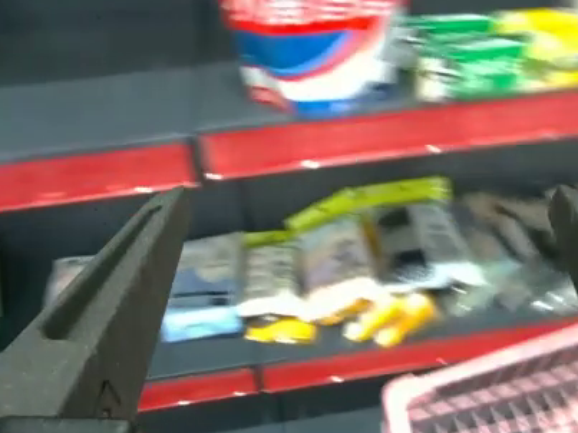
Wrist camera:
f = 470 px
distance from the surface at (x=410, y=0) to the surface at (x=237, y=60), in centimeters? Digits only.

29

Depth reading at the surface at (x=303, y=225), in centimeters? Digits only.

87

Tell me the distance from the viewpoint to the surface at (x=330, y=277). (Unit: centimeters) Digits only.

76

The surface at (x=410, y=357) or the surface at (x=154, y=72), farther from camera?

surface at (x=410, y=357)

From the camera's point of view, is the surface at (x=410, y=0) or the surface at (x=237, y=60) farther away?

surface at (x=410, y=0)

Depth to the surface at (x=294, y=83), please. (Unit: centimeters) Digits only.

40

